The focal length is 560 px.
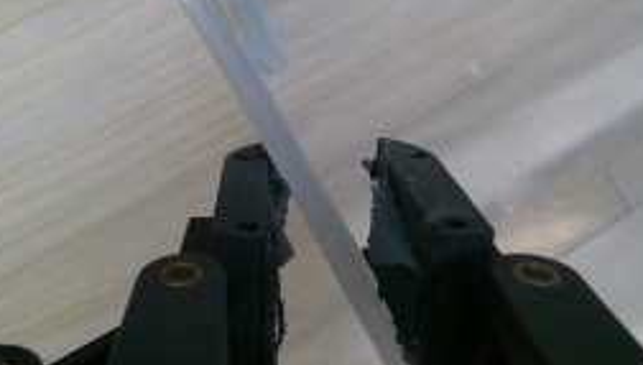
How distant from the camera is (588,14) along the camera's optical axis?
0.201 meters

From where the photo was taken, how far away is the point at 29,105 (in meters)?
0.185

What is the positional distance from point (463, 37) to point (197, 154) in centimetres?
10.2

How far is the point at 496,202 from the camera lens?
0.634ft

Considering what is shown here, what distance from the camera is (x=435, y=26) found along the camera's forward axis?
197 millimetres

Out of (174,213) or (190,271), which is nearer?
(190,271)

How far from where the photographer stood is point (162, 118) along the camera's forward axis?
0.617ft

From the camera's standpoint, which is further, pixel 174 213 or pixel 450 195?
pixel 174 213

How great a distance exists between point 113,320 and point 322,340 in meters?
0.070

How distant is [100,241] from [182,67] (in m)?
0.066

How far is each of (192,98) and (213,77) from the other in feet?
0.033

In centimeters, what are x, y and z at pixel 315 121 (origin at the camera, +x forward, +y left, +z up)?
(19.1, 0.3, 2.1)

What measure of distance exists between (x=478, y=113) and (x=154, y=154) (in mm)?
113

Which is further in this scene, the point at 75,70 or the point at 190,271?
the point at 75,70

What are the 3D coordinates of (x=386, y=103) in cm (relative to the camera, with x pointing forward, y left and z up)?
(19.4, -2.2, 2.8)

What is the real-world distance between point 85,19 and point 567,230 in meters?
0.183

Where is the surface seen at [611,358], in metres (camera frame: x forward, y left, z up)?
(0.062, -0.031, -0.019)

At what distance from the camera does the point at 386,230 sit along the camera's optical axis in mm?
93

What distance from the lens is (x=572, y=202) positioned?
195 mm

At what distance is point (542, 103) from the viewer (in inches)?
7.76

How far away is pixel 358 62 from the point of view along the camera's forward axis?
19.4cm
